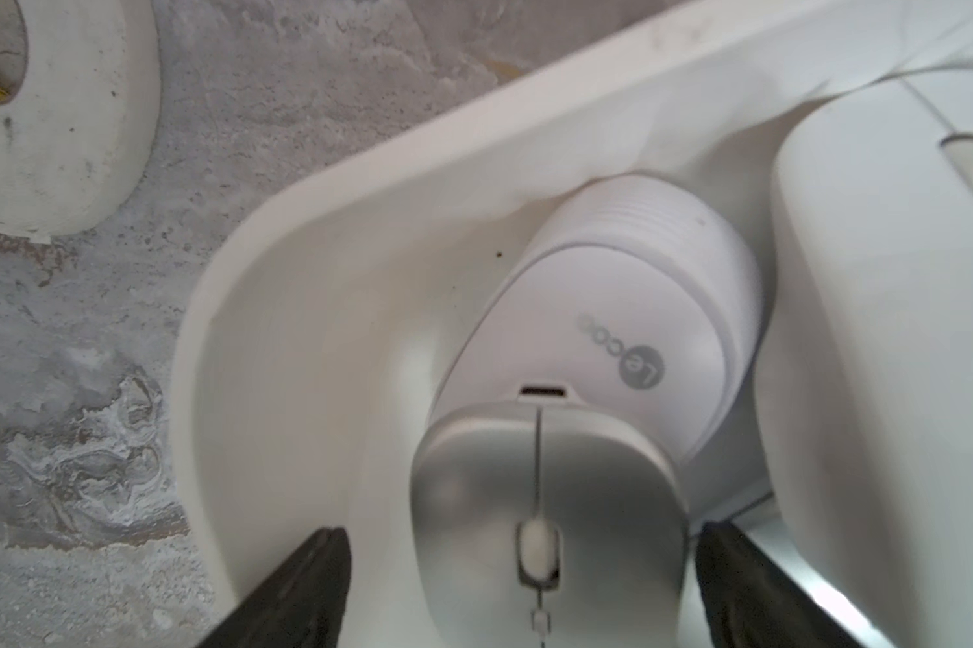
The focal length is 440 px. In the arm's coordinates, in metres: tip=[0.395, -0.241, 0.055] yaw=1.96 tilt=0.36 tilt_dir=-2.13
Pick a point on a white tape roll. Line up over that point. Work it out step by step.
White tape roll: pixel (35, 161)
Going straight down, the gripper lands at: (524, 540)
Error right in the picture ≈ -0.174 m
Error up in the picture ≈ 0.083 m
Picture right, in the arm's axes = (cos(yaw), sin(yaw)) = (cos(1.96), sin(1.96)) = (-0.379, 0.925)
Picture up, in the arm's axes = (-sin(yaw), cos(yaw)) = (-0.925, -0.379)
Move = error right × picture right + error up × picture up = -0.174 × (-0.379, 0.925) + 0.083 × (-0.925, -0.379) = (-0.011, -0.192) m
New position = tip + move = (0.395, -0.241) + (-0.011, -0.192) = (0.384, -0.433) m
Distance to move = √((-0.011)² + (-0.192)²) = 0.192 m
Lined up before the move (within 0.02 m)? 0.192 ≥ 0.02, so no
